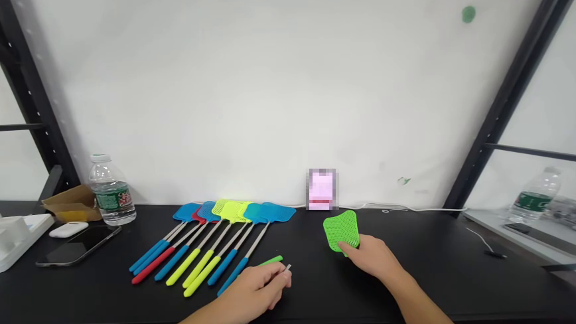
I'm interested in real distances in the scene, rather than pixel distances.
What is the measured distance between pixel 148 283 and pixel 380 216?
619 mm

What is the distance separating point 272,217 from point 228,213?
119 mm

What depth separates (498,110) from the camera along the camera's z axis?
1.846 feet

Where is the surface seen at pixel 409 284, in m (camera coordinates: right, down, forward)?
(0.181, 0.241, 0.296)

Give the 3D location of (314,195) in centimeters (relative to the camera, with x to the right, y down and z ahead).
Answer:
(8.5, 14.0, 65.9)

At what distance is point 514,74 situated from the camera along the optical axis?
519 millimetres

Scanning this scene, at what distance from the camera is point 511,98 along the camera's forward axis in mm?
540

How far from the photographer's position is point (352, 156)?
640mm

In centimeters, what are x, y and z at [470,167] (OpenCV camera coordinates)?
(55.2, 2.3, 63.0)

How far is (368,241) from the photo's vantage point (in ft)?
1.270

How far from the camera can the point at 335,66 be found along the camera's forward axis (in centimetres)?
54.8

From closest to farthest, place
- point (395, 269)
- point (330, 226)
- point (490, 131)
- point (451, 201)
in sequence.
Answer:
1. point (395, 269)
2. point (330, 226)
3. point (490, 131)
4. point (451, 201)

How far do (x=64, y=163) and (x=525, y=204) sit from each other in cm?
129.6

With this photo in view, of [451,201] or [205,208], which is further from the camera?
[451,201]

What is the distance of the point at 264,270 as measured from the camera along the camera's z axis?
0.296 meters

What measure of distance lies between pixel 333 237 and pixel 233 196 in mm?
343

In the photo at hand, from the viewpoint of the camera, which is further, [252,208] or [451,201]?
[451,201]

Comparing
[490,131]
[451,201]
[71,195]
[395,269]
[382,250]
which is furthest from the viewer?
[451,201]

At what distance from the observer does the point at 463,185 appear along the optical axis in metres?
0.649

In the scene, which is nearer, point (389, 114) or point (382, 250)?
point (382, 250)

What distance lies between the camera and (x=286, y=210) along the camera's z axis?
0.613m

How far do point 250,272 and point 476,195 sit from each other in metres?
0.929

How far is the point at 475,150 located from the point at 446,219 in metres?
0.298
